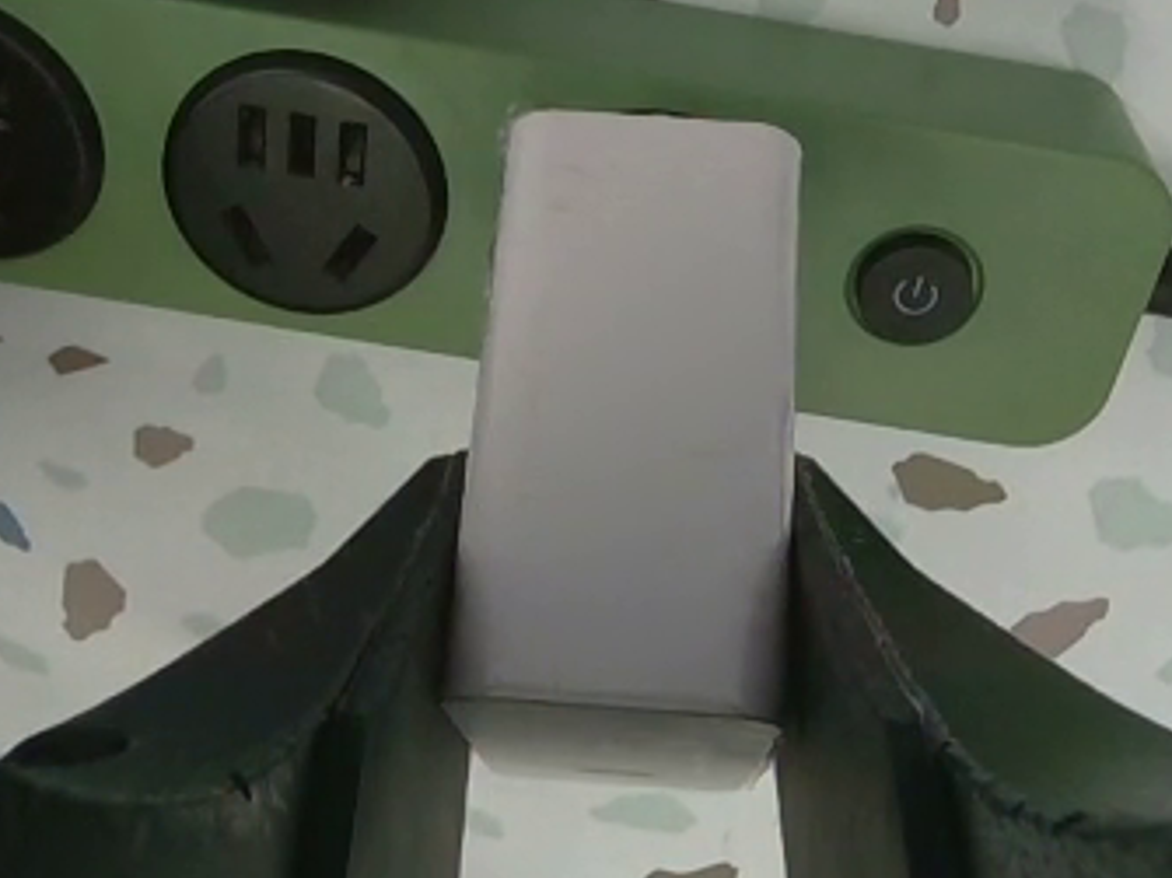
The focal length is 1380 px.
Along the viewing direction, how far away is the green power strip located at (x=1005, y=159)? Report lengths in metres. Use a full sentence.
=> Along the camera's viewing axis, the green power strip located at (x=1005, y=159) is 0.168 metres out.
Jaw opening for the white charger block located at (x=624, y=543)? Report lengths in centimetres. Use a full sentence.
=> The breadth of the white charger block located at (x=624, y=543) is about 3.0 centimetres.
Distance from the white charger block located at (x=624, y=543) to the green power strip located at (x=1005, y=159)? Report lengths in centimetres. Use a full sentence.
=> The Euclidean distance from the green power strip located at (x=1005, y=159) to the white charger block located at (x=624, y=543) measures 7.5 centimetres.
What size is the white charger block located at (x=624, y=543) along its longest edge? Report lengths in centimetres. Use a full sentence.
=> At its longest, the white charger block located at (x=624, y=543) measures roughly 6.5 centimetres.
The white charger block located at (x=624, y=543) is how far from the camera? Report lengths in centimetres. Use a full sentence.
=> Measured from the camera, the white charger block located at (x=624, y=543) is 12.4 centimetres away.
